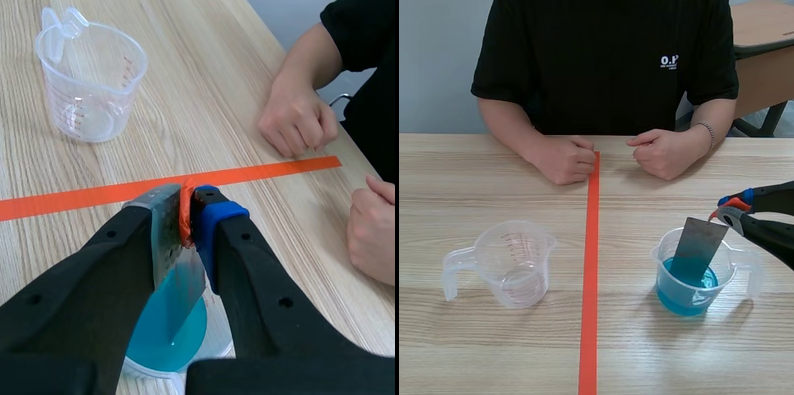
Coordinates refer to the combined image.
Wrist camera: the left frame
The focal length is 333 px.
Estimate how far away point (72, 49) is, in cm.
32.1
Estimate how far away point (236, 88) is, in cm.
49.4
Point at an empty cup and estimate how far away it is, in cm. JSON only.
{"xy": [92, 73], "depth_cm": 34.7}
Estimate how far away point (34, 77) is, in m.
0.365
